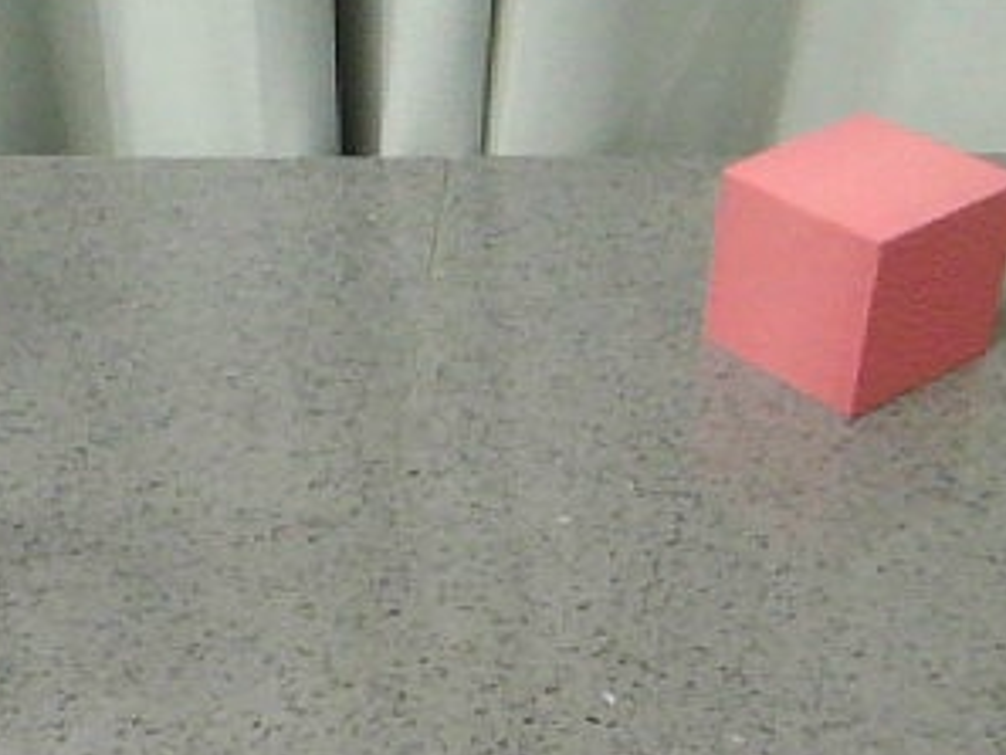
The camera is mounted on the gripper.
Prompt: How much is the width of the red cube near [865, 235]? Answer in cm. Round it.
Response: 8

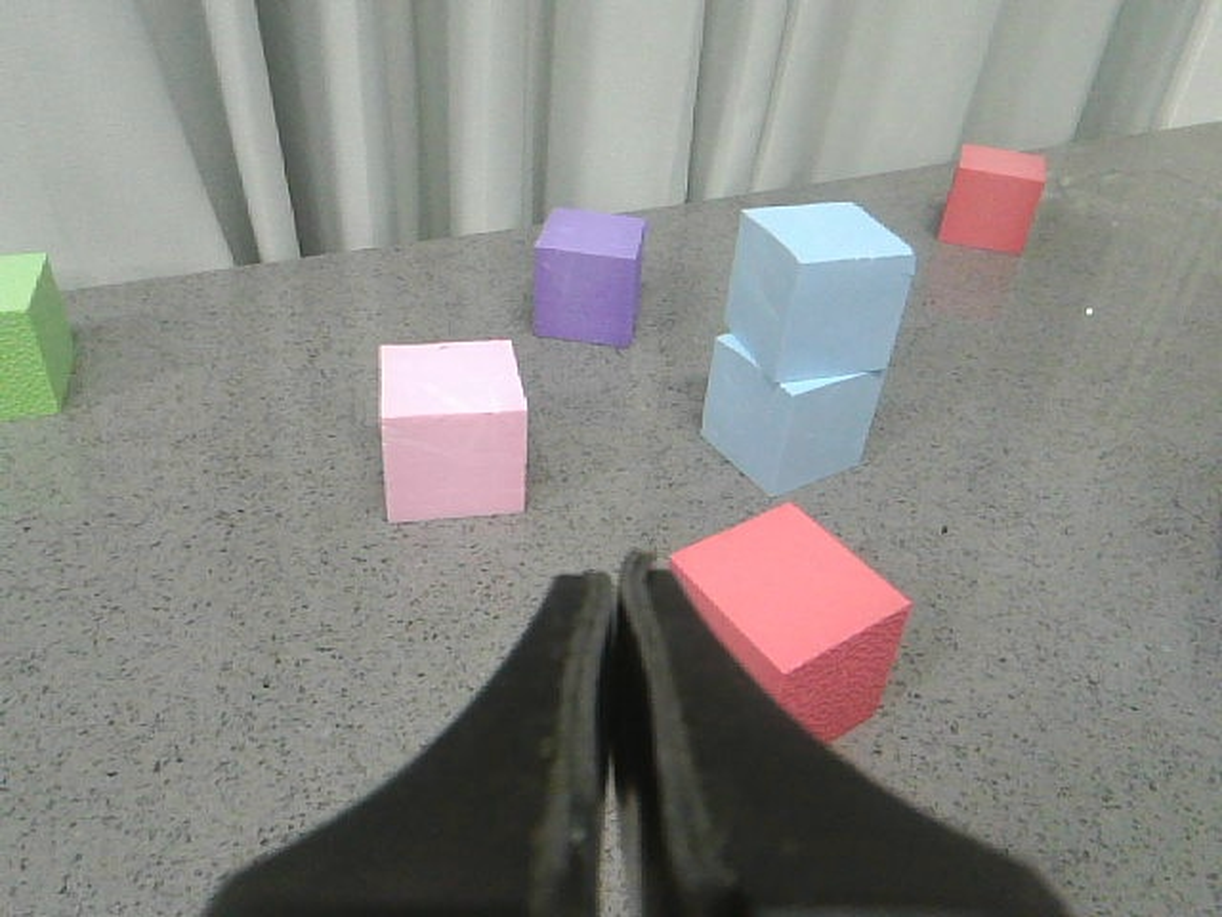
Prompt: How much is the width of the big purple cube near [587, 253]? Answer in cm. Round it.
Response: 6

